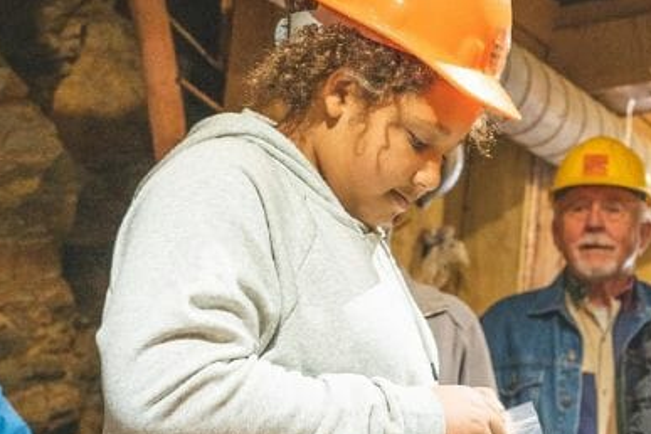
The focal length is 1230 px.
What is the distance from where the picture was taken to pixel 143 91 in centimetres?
593

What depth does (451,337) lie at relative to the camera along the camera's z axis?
4.05 meters

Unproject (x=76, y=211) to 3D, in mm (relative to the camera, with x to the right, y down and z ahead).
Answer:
(-1141, -19, 5909)

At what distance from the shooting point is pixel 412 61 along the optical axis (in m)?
2.26

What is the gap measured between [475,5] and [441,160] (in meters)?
0.30

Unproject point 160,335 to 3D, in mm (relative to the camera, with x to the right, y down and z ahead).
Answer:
(-234, 171, 1793)

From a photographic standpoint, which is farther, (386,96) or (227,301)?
(386,96)

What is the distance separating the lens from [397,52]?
2.27 metres

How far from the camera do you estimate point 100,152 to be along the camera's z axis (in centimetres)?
594

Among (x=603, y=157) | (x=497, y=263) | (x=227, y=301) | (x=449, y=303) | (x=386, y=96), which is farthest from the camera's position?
(x=497, y=263)

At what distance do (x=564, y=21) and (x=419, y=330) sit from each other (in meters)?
5.55

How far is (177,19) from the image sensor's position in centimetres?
616

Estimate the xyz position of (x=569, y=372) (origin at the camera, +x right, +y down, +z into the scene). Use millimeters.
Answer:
(939, 599, 4650)

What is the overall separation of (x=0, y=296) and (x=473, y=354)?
2.49m

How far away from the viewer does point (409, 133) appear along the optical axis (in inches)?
88.0

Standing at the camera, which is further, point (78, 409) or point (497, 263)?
point (497, 263)

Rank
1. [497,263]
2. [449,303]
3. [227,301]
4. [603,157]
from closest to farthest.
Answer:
[227,301], [449,303], [603,157], [497,263]

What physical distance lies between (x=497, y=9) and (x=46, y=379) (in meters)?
3.73

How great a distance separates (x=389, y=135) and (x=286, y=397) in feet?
1.99

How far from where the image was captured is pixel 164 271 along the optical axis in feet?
6.05

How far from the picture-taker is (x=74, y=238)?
5.89m

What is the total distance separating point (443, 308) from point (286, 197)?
2157 mm

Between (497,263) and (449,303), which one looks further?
(497,263)
